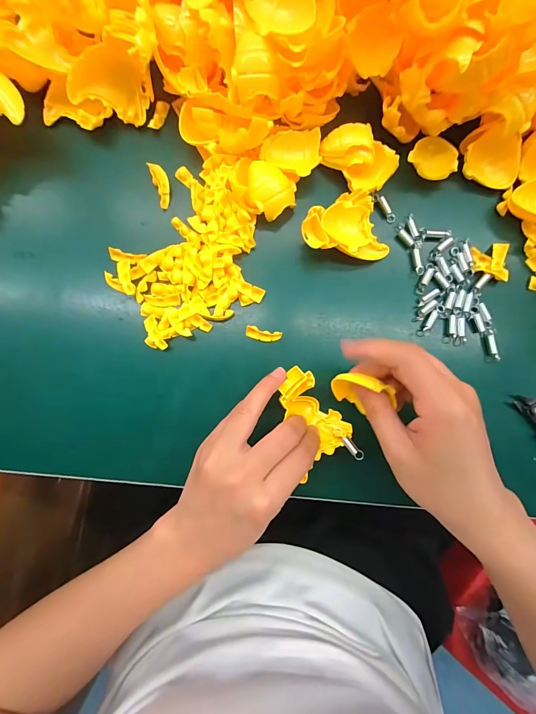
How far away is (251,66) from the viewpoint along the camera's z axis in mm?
235

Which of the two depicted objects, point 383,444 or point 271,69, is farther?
point 271,69

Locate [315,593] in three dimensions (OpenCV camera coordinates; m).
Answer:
(0.042, 0.209, 0.290)

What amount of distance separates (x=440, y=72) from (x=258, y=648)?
17.04 inches

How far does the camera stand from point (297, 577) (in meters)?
0.296

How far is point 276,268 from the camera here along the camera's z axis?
1.006 ft

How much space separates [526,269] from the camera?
0.923 feet

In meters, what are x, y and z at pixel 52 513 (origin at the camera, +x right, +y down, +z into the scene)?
(-0.259, 0.188, 0.395)

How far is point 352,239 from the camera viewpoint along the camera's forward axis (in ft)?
0.875

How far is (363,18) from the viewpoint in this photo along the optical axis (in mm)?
227

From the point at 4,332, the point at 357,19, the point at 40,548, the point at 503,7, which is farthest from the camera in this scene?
the point at 40,548

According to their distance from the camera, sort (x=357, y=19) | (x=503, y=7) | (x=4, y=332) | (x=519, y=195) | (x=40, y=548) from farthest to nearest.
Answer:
1. (x=40, y=548)
2. (x=4, y=332)
3. (x=519, y=195)
4. (x=357, y=19)
5. (x=503, y=7)

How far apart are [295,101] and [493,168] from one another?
174 mm

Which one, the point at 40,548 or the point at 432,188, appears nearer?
the point at 432,188

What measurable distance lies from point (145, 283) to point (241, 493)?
18.2 centimetres

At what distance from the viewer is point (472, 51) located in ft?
0.688

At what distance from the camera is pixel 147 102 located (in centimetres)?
27.7

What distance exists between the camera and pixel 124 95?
10.65 inches

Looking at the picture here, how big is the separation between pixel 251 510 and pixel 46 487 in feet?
1.026

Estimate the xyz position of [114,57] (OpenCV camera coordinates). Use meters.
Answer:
(-0.116, -0.228, 0.250)

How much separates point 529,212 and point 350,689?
14.96 inches

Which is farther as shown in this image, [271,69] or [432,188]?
[432,188]

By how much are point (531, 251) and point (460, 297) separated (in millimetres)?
75
